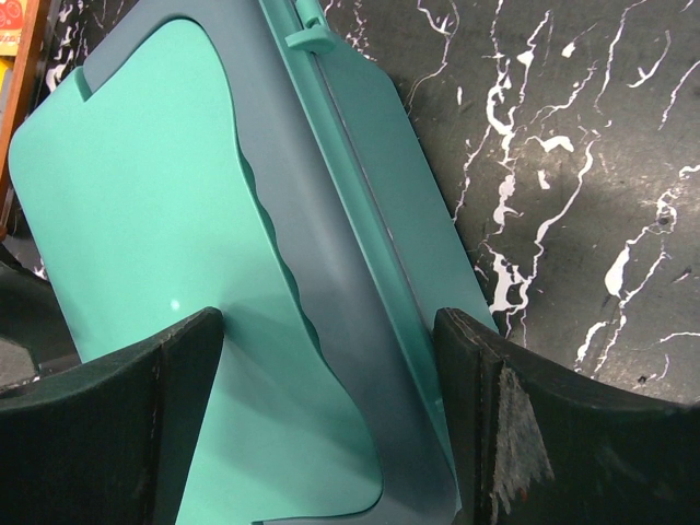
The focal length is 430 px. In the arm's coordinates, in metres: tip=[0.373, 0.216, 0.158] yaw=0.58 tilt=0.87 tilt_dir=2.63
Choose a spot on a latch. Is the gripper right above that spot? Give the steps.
Latch: pixel (314, 38)
Where the gripper would land: (327, 315)
Offset right in the image ≈ -0.001 m
Offset up in the image ≈ 0.089 m
Image right, in the arm's axes = (cos(yaw), sin(yaw)) = (cos(0.58), sin(0.58)) = (0.836, 0.548)
Image up, in the arm's axes = (-sin(yaw), cos(yaw)) = (-0.548, 0.836)
Move = offset right · image right + offset up · image up = -0.001 · (0.836, 0.548) + 0.089 · (-0.548, 0.836) = (-0.050, 0.074) m
Goal = tip + move = (0.373, 0.216) + (-0.050, 0.074) = (0.323, 0.290) m
Length of the move = √((-0.050)² + 0.074²) = 0.089 m
Lined up (within 0.02 m)? 0.089 ≥ 0.02, so no
